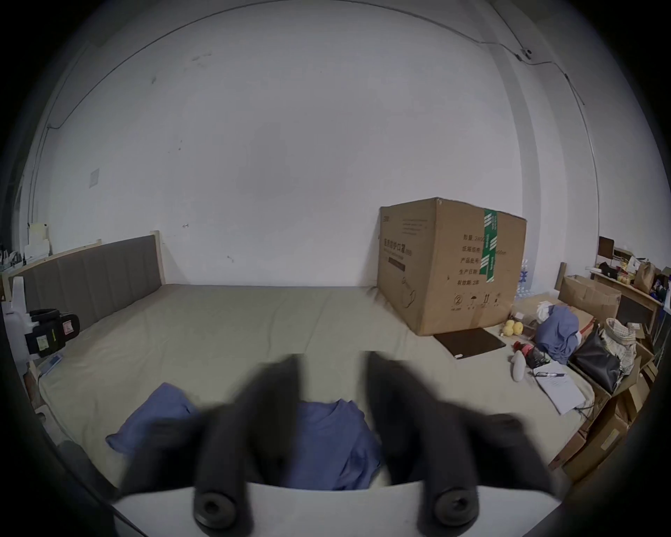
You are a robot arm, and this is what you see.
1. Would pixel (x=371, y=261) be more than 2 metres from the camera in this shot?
Nope
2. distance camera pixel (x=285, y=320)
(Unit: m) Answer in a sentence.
Measured from the camera, pixel (x=285, y=320) is 0.750 metres away.
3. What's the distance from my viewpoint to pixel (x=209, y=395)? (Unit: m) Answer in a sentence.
Pixel (x=209, y=395) appears at a camera distance of 0.343 metres.
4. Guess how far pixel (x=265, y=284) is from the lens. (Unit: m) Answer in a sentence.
Pixel (x=265, y=284) sits 1.173 metres from the camera.
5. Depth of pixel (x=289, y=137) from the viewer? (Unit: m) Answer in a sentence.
The camera is separated from pixel (x=289, y=137) by 0.973 metres.
